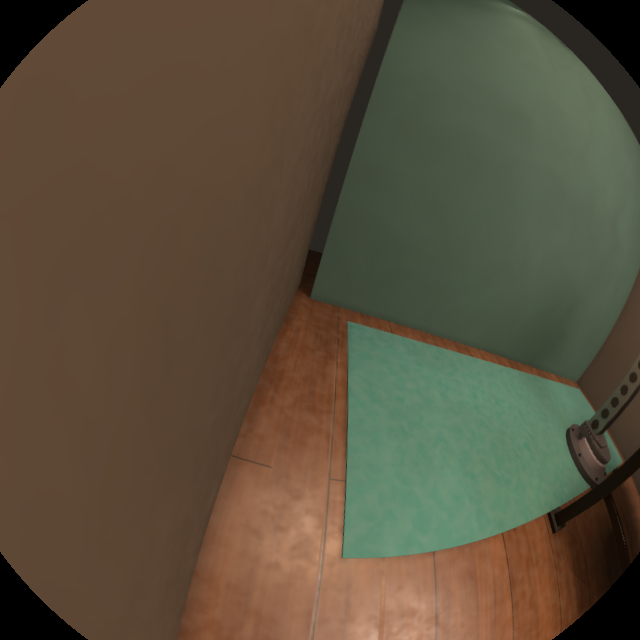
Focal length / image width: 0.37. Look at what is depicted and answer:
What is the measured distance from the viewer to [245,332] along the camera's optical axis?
1.205 feet

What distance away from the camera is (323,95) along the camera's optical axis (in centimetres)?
30.3

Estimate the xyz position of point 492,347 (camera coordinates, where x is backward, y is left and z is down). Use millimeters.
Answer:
(-1278, -1137, 181)

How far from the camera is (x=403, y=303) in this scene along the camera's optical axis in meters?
1.191

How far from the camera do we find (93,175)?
0.146ft

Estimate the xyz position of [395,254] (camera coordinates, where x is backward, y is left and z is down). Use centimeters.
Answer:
(-106.5, -35.9, -31.1)

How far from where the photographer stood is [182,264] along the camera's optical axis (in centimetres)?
13.4

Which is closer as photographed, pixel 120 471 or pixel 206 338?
pixel 120 471

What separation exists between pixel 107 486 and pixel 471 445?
3.040ft

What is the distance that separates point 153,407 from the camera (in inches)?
5.09

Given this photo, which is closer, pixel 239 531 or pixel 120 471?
pixel 120 471

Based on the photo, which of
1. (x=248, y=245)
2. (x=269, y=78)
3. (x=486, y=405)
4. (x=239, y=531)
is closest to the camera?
(x=269, y=78)

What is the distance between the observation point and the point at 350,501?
1.429 feet

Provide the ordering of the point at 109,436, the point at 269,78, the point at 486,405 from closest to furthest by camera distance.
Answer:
the point at 109,436, the point at 269,78, the point at 486,405

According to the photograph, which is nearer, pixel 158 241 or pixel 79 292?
pixel 79 292

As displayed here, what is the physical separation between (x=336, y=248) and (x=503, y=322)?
112.7 cm

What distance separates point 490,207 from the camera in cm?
87.0

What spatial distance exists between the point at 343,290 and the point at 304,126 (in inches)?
36.44

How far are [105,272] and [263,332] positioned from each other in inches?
19.03

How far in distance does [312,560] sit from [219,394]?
1.317 ft

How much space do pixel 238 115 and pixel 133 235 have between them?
0.116 m

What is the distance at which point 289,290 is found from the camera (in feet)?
2.903

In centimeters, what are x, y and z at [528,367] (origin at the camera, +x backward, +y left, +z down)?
(-130.7, -159.8, 36.4)
